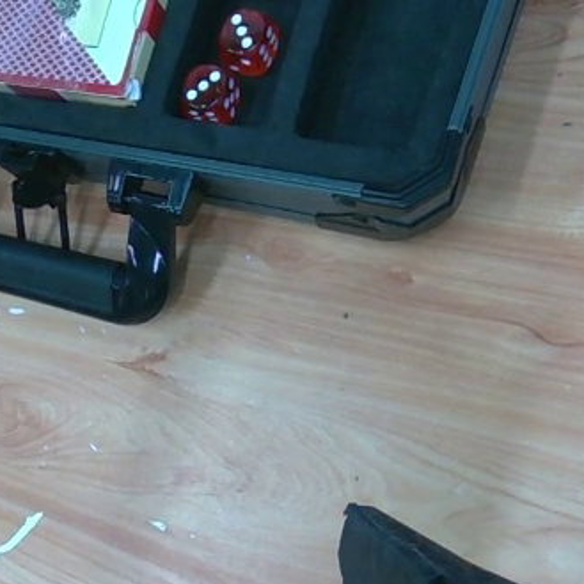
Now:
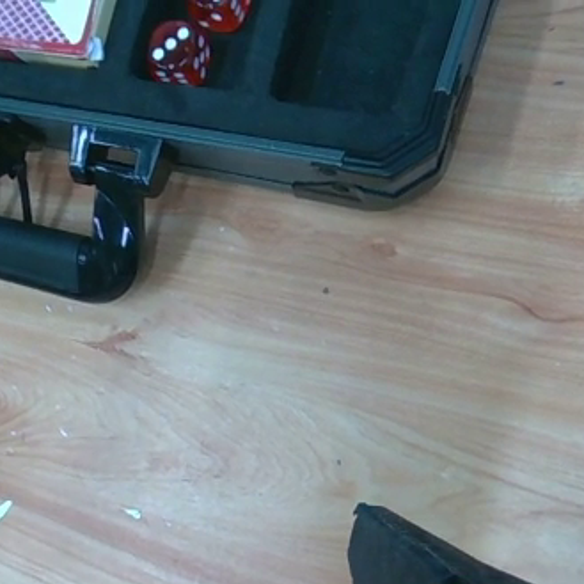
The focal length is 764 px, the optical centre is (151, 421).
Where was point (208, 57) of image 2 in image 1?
[238, 98]
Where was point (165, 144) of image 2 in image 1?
[197, 177]
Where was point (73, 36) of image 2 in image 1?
[113, 78]
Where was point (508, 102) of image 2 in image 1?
[519, 141]
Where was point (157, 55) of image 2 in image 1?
[190, 96]
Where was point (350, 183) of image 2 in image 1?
[369, 214]
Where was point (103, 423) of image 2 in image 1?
[132, 439]
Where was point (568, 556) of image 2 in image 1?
[578, 571]
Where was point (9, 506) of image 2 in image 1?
[40, 517]
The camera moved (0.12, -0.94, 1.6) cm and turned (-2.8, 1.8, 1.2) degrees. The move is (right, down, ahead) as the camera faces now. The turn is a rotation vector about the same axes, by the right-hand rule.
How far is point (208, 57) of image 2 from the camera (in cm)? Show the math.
Match in image 1: (238, 98)
Lens distortion: small
Corrected for the turn = (238, 98) rotated by (2.8, -1.8, -1.2) degrees = (208, 53)
Shift in y = 53 - 57 = -4 px, too small to triangulate
Estimated depth ≈ 26.7 cm
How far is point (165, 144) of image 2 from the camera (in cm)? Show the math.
Match in image 1: (197, 177)
Lens distortion: small
Corrected for the turn = (197, 177) rotated by (2.8, -1.8, -1.2) degrees = (168, 135)
Shift in y = 135 - 144 = -9 px, too small to triangulate
Estimated depth ≈ 26.2 cm
